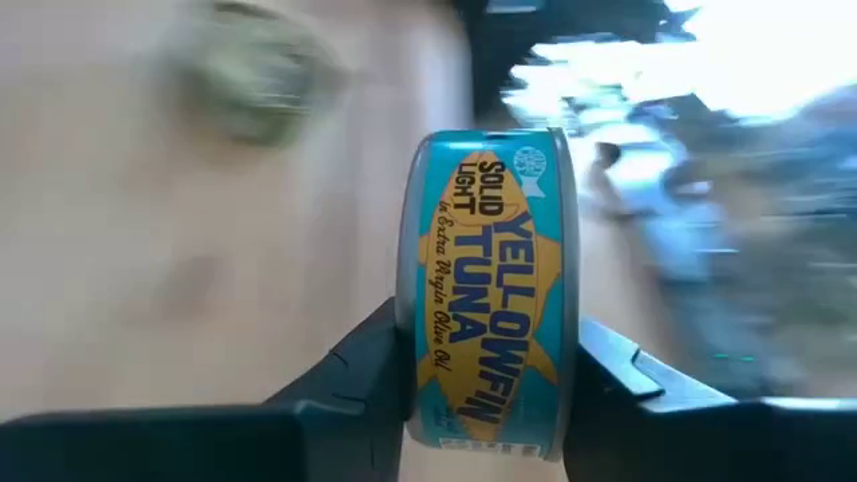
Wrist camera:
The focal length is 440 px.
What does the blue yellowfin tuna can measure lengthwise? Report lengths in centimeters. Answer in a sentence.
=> I'd guess 6.4 centimeters.
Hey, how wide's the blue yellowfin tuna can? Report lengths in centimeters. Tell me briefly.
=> Close to 3.2 centimeters.
